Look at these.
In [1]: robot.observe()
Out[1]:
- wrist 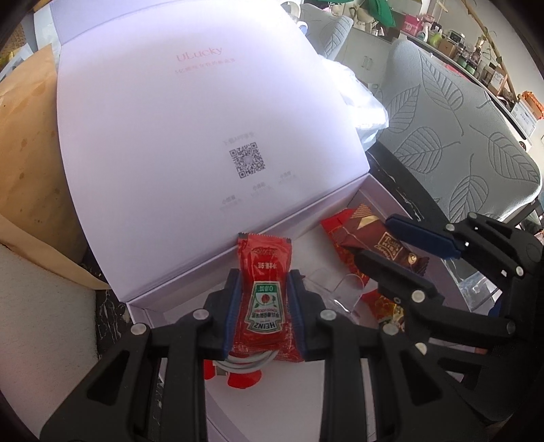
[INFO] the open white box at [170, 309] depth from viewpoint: 5.8in
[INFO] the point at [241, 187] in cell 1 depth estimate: 4.9in
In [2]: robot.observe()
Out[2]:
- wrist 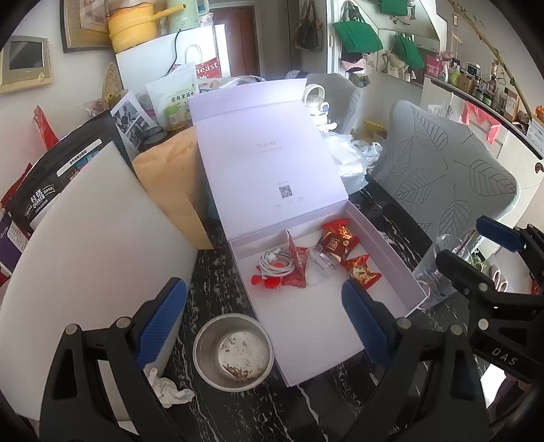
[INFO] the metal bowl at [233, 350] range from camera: 9.7in
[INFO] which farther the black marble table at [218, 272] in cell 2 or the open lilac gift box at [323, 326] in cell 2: the black marble table
